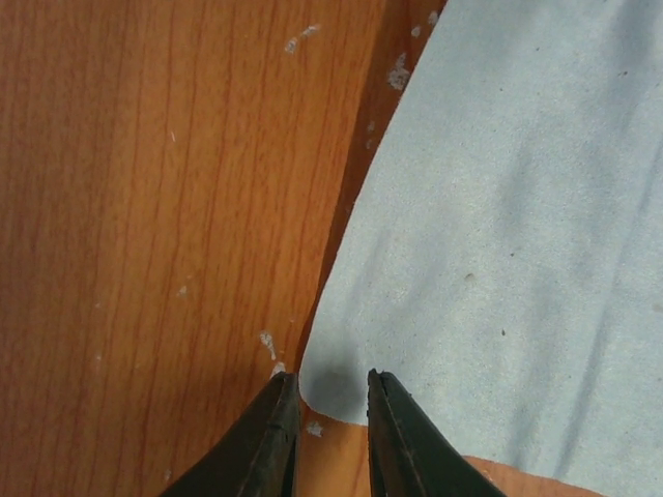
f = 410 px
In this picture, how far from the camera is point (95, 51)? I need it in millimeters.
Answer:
About 96 mm from the camera.
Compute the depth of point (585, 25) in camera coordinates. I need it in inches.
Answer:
Roughly 4.1 in.
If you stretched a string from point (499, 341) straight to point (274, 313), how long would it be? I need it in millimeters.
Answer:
Estimated: 59 mm.
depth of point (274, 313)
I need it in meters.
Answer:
It's roughly 0.102 m from the lens.
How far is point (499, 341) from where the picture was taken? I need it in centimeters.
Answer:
It's about 10.6 cm away.
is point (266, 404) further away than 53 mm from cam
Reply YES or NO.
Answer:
YES
